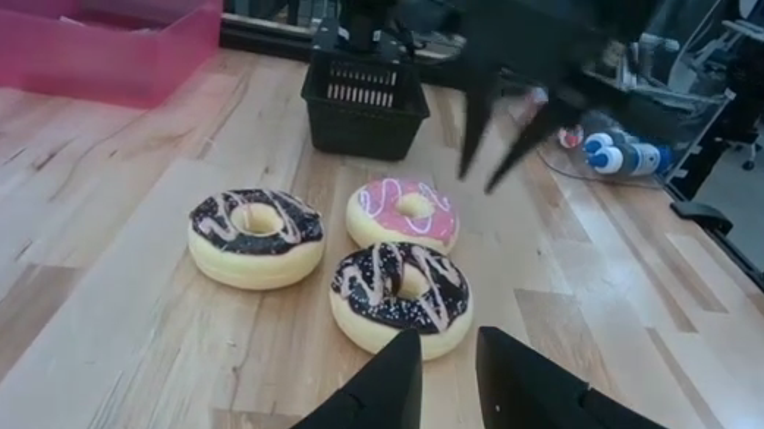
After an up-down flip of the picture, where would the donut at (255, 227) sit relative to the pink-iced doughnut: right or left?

Left.

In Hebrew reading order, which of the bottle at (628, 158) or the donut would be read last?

The donut.

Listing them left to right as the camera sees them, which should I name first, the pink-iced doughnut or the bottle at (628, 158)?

The pink-iced doughnut.

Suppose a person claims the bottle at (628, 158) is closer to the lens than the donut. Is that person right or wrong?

Wrong.

